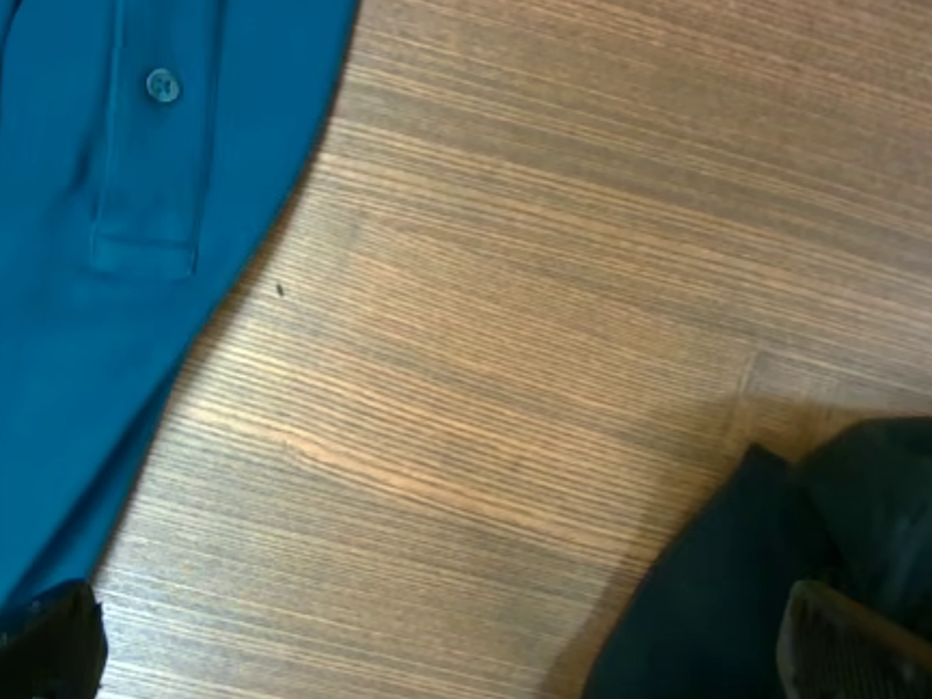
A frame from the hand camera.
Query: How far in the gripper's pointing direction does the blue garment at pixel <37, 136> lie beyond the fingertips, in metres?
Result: around 0.179 m
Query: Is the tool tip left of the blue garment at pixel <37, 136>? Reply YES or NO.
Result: NO
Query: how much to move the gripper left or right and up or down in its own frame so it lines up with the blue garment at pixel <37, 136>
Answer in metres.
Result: 0.141 m left and 0.039 m up
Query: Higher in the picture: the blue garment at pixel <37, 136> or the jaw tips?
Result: the blue garment at pixel <37, 136>
